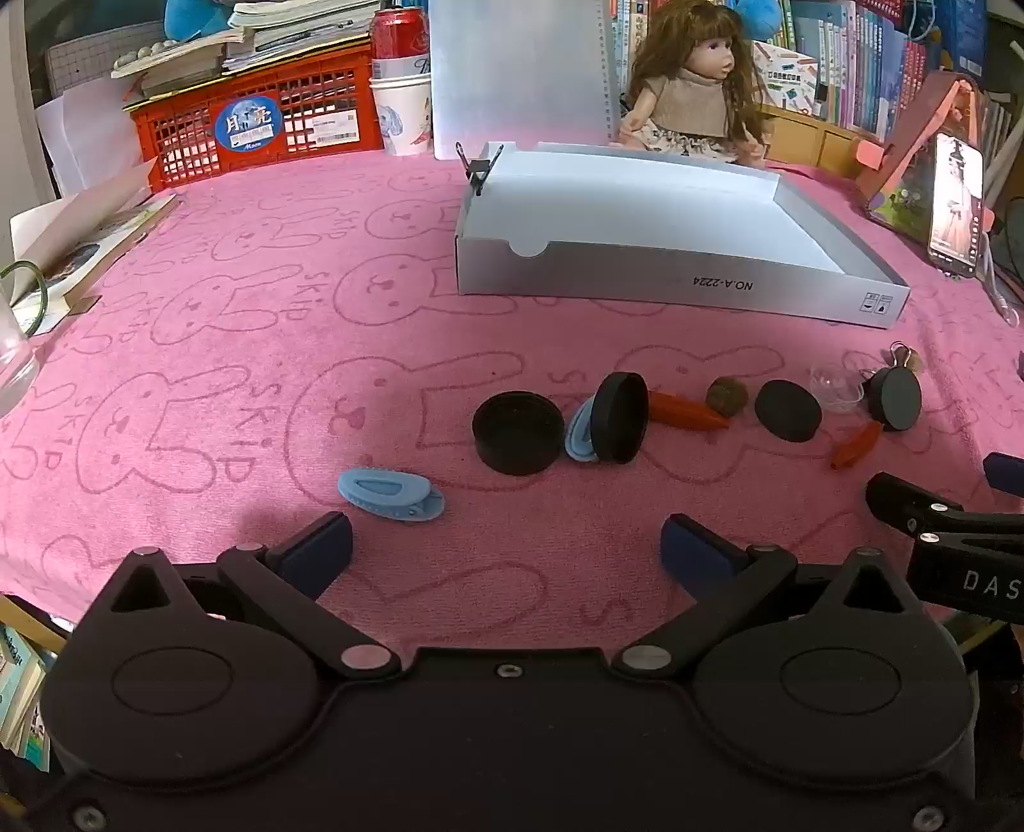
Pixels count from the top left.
Input: Pick the nearer of the blue clip at (x=392, y=495) and the red crate.
Output: The blue clip is nearer the lens.
Input: So which is further, the black cap at (x=517, y=429) or the pink rabbit-print cloth?
Output: The farther one is the pink rabbit-print cloth.
Input: I'm wondering whether the black cap at (x=517, y=429) is less wide than 50 mm.
Output: Yes.
